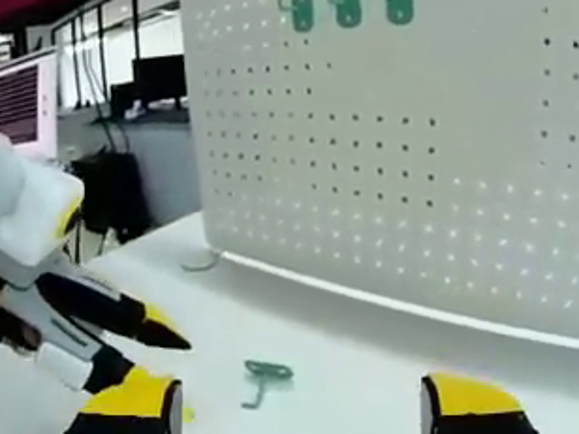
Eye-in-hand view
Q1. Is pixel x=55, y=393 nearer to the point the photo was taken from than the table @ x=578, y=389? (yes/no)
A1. no

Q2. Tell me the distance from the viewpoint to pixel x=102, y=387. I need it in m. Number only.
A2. 0.189

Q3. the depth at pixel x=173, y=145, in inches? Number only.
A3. 88.6

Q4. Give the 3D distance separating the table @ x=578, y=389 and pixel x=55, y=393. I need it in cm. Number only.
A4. 47.9

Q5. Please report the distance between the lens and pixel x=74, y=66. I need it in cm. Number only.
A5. 495.8

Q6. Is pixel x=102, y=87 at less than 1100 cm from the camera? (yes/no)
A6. yes

